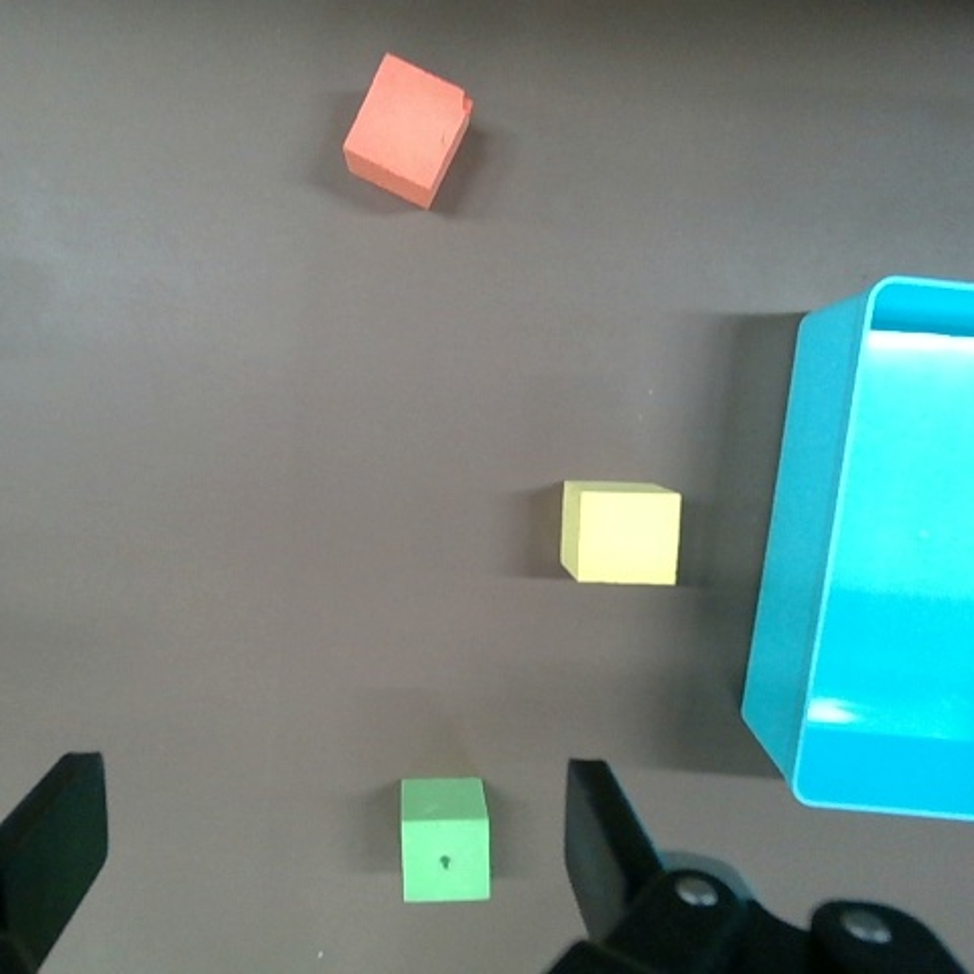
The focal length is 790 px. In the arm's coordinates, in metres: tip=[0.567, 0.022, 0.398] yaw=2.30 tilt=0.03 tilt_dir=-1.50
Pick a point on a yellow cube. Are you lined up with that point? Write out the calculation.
Yellow cube: pixel (617, 526)
Going straight down, the gripper lands at: (388, 519)
Gap right in the picture: about 0.146 m
Gap up in the picture: about 0.003 m
Picture right, in the arm's axes = (cos(yaw), sin(yaw)) = (cos(2.30), sin(2.30)) = (-0.666, 0.746)
Picture up, in the arm's axes = (-sin(yaw), cos(yaw)) = (-0.746, -0.666)
Move = gap right * picture right + gap up * picture up = 0.146 * (-0.666, 0.746) + 0.003 * (-0.746, -0.666) = (-0.099, 0.107) m
New position = tip + move = (0.567, 0.022) + (-0.099, 0.107) = (0.468, 0.129) m
Distance to move = sqrt((-0.099)^2 + 0.107^2) = 0.146 m
Lined up (within 0.02 m)? 0.146 >= 0.02, so no
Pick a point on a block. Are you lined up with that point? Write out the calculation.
Block: pixel (414, 116)
Going straight down, the gripper lands at: (388, 519)
Gap right in the picture: about 0.020 m
Gap up in the picture: about 0.254 m
Picture right, in the arm's axes = (cos(yaw), sin(yaw)) = (cos(2.30), sin(2.30)) = (-0.666, 0.746)
Picture up, in the arm's axes = (-sin(yaw), cos(yaw)) = (-0.746, -0.666)
Move = gap right * picture right + gap up * picture up = 0.020 * (-0.666, 0.746) + 0.254 * (-0.746, -0.666) = (-0.203, -0.154) m
New position = tip + move = (0.567, 0.022) + (-0.203, -0.154) = (0.364, -0.132) m
Distance to move = sqrt((-0.203)^2 + (-0.154)^2) = 0.255 m
Lined up (within 0.02 m)? 0.255 >= 0.02, so no
